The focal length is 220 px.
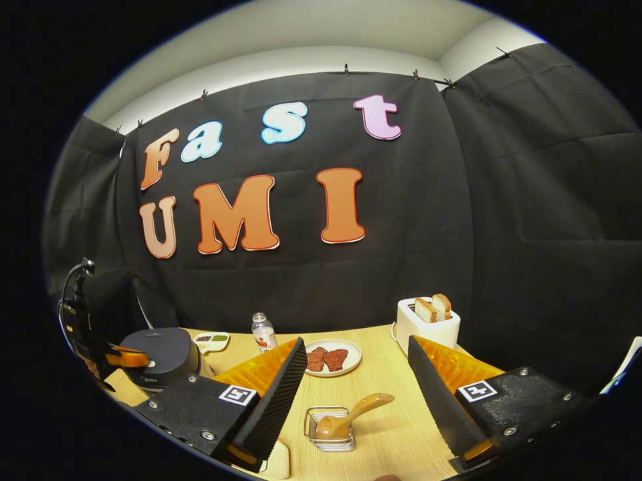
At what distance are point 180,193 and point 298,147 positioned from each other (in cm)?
57.1

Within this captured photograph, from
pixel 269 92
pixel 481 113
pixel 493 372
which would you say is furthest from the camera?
pixel 269 92

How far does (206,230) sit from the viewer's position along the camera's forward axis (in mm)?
794

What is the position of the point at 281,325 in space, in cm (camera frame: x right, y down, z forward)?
(-17.6, 40.2, 83.1)

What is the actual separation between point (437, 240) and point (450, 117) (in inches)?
27.52

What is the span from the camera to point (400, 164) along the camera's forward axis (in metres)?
0.759

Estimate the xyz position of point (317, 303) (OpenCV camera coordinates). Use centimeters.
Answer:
(-2.0, 28.2, 81.7)

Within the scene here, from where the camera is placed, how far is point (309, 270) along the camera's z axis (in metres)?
0.808

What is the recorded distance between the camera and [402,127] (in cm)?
75.1

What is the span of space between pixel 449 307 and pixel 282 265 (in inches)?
23.59

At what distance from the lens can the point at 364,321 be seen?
2.675 feet

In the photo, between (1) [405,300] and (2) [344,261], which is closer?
(1) [405,300]

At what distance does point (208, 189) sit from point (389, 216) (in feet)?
2.421

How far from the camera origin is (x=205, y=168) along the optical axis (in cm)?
78.0

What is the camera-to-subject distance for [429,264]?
780mm

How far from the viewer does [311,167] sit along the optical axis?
772 mm

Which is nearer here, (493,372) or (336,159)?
(493,372)

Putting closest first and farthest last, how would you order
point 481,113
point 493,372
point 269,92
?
point 493,372 < point 481,113 < point 269,92

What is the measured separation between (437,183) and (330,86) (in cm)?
70.3

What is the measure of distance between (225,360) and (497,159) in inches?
52.16

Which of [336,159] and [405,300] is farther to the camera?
[336,159]

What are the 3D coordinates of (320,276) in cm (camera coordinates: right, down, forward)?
(-0.3, 15.7, 80.8)

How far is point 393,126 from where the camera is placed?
75.3 cm
